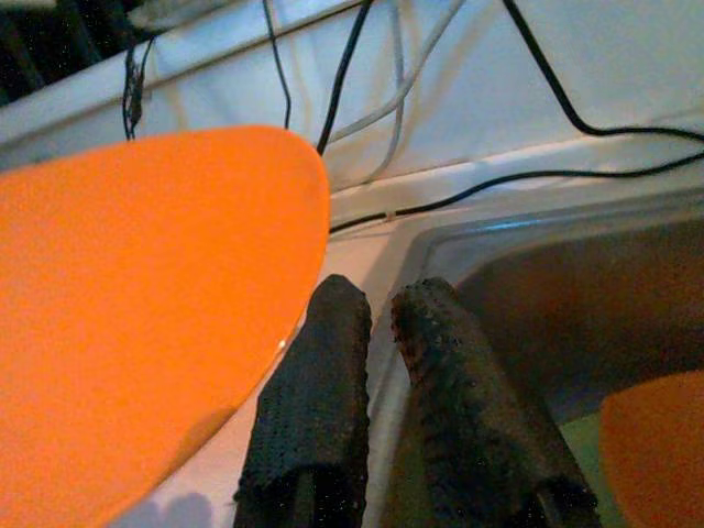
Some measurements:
Between the point at 351,257 and the point at 172,119, the one that lies farther from the camera is the point at 172,119.
Between the point at 590,150 and the point at 619,402, the one that lies farther from the camera is the point at 590,150.
Between the point at 206,89 and the point at 309,377, the one that lies farther from the camera is the point at 206,89.
The distance of the point at 590,150 from the point at 172,119 is about 44.0 cm.
The camera is separated from the point at 472,26 by 35.8 cm.
In the real scene, the point at 206,89 and the point at 309,377 are separated by 48.3 cm, point to point.
